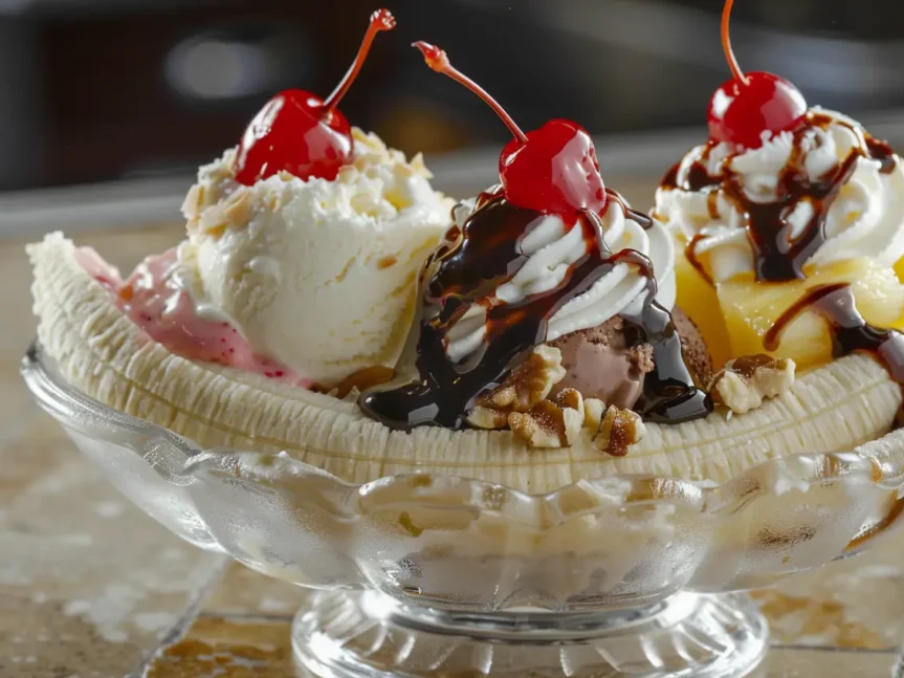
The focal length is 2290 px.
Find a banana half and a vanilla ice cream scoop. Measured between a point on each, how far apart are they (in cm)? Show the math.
Banana half: pixel (470, 452), depth ≈ 43.3 cm
Vanilla ice cream scoop: pixel (316, 259), depth ≈ 45.0 cm
Difference in the image plane ≈ 4.8 cm
Depth difference = 45.0 - 43.3 = 1.7 cm
Total distance = sqrt(difference in the image plane^2 + depth difference^2) = sqrt(4.8^2 + 1.7^2) = 5.1 cm
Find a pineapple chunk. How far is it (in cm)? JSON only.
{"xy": [807, 327], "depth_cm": 46.7}
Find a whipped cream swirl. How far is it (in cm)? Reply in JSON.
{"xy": [758, 172], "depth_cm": 48.0}
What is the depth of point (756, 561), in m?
0.443
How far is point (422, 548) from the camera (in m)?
0.427
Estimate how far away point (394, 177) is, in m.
0.471
